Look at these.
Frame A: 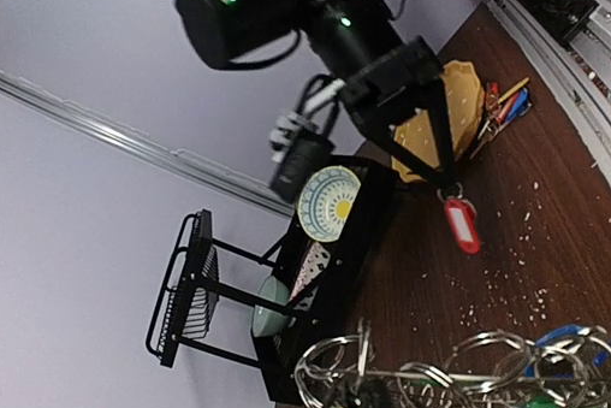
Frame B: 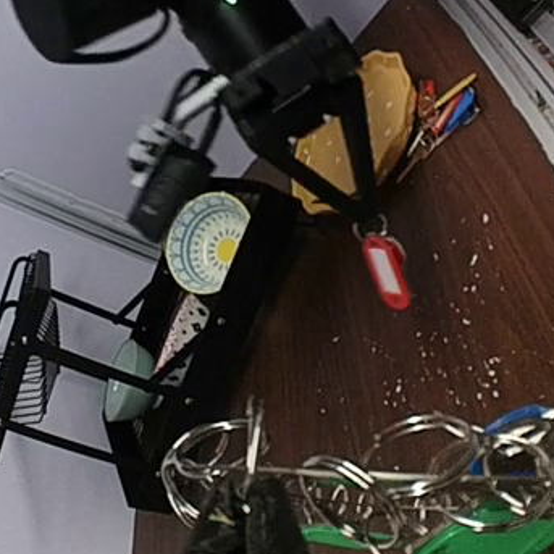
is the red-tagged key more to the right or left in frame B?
right
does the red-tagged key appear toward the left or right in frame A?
right
